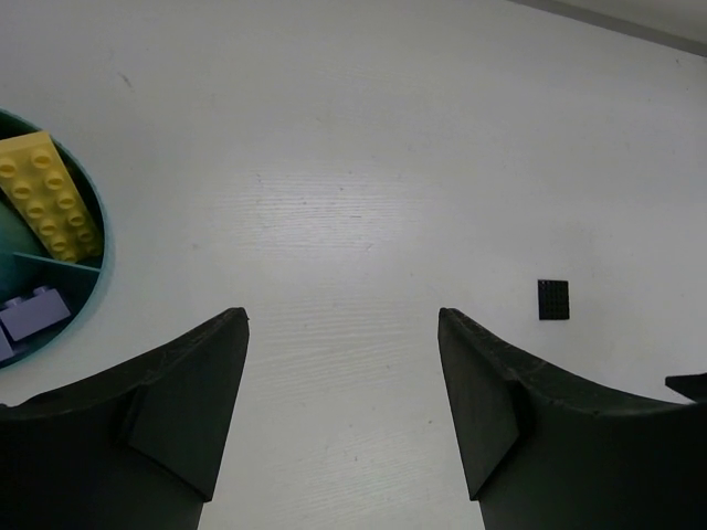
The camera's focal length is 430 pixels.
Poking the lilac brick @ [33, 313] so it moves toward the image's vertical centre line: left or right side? Left.
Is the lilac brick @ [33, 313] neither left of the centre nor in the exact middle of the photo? No.
